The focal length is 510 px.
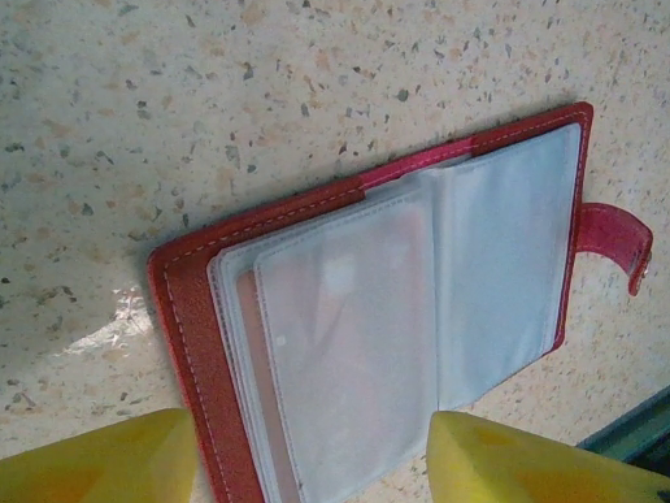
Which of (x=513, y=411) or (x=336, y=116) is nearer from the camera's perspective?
(x=336, y=116)

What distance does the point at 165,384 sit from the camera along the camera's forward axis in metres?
0.122

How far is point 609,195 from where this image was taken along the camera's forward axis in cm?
21.8

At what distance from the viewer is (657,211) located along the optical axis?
25.0cm

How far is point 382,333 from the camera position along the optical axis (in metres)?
0.145

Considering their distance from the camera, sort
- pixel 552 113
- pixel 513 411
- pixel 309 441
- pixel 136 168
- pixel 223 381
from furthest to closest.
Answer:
1. pixel 513 411
2. pixel 552 113
3. pixel 309 441
4. pixel 223 381
5. pixel 136 168

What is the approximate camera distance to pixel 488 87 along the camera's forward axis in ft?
0.505

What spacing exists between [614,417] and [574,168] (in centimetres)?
20.2

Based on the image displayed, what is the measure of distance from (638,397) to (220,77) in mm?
329

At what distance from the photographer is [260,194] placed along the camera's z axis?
0.120m

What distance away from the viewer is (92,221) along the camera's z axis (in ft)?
0.325

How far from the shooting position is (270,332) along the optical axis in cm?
12.3

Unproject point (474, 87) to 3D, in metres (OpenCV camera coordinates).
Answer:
(0.041, -0.048, 0.150)

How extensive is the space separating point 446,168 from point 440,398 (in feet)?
0.270

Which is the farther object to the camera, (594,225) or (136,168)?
(594,225)

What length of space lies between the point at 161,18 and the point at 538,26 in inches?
4.60

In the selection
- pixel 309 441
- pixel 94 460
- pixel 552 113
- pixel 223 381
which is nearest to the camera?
pixel 94 460

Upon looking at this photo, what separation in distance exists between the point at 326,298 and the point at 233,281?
0.027m

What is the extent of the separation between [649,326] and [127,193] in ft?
0.977

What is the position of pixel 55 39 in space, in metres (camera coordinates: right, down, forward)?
(-0.049, -0.037, 0.086)

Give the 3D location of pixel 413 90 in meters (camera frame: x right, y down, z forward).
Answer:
(0.021, -0.043, 0.137)

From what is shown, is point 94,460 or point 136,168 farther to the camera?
point 136,168

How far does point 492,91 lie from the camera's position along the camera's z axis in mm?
155
